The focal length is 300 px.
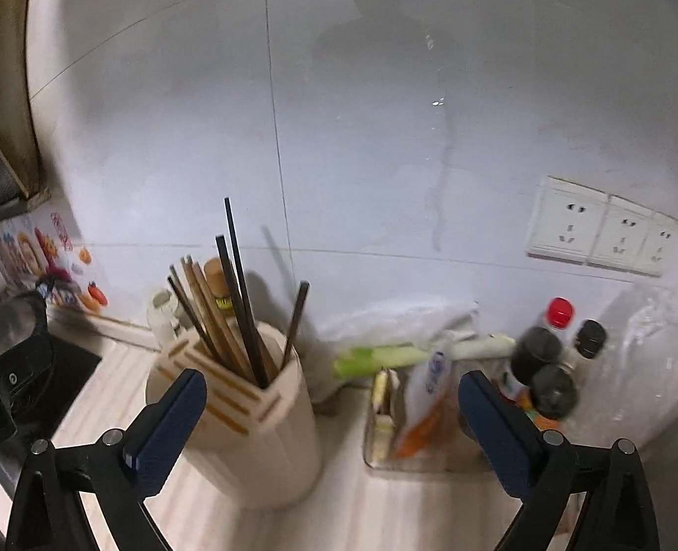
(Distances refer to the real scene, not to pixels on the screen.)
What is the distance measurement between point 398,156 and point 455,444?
34.7cm

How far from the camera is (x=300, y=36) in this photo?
0.725 ft

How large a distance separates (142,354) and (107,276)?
0.563 ft

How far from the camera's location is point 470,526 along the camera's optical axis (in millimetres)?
230

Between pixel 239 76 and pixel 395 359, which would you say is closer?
pixel 239 76

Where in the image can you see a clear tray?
(412, 422)

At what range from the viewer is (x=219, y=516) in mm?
239

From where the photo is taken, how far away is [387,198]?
308 mm

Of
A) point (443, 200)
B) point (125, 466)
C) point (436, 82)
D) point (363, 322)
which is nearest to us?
point (125, 466)

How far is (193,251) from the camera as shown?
1.265 feet

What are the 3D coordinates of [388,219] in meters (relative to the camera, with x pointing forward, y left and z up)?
(0.321, -0.053, 0.060)

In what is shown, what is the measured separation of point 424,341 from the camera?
0.352 meters

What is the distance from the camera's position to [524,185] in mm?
270

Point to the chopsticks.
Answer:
(244, 327)

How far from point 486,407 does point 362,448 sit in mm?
294

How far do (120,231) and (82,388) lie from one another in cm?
28.5

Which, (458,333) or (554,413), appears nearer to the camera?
(554,413)

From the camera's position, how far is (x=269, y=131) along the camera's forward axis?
28.3 cm

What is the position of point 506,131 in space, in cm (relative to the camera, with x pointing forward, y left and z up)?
(24.3, -16.7, 14.4)
